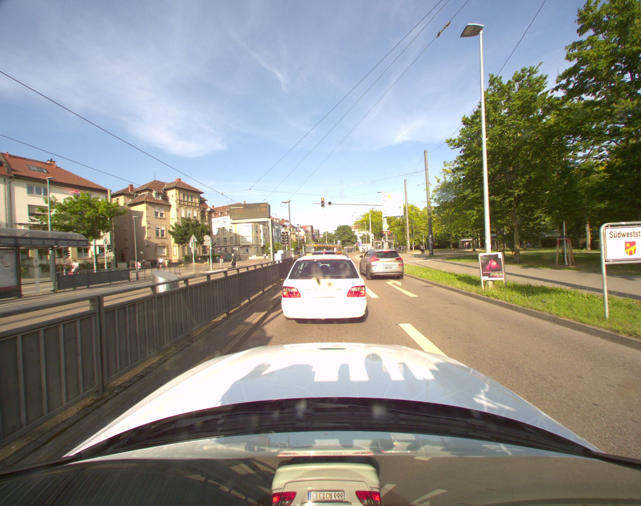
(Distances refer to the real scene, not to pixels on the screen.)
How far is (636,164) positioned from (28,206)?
56.7 metres

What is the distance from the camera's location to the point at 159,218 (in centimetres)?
4739

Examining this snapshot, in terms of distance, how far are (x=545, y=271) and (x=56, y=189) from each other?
5479 centimetres

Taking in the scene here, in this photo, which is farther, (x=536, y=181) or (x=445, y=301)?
(x=536, y=181)

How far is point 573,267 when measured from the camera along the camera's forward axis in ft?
36.4

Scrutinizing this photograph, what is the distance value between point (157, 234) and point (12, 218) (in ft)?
68.7

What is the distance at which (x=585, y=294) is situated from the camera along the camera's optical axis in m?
5.97

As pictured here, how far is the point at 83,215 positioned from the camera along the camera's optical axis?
31.3 metres

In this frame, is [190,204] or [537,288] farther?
[190,204]

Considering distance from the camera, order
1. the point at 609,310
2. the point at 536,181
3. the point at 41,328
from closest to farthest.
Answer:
the point at 609,310 → the point at 41,328 → the point at 536,181

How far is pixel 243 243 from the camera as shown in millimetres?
75813

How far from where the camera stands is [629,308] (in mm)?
4735

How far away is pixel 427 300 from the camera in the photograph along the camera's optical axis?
716 cm

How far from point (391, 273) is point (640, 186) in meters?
9.98

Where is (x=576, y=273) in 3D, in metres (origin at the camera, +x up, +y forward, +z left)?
(-0.84, 9.31, -9.75)

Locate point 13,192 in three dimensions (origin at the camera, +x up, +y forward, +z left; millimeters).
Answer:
(7611, 31020, 40284)

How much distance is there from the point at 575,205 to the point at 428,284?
29.2ft

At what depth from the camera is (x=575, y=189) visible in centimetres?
1205

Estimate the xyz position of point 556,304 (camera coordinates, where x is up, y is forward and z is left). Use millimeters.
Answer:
(-1171, 5422, -5241)

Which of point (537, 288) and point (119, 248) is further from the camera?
point (119, 248)

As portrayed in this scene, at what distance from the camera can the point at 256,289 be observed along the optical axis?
7.14 meters

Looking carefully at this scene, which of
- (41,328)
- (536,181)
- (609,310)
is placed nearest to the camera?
(609,310)

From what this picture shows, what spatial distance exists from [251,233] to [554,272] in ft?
247
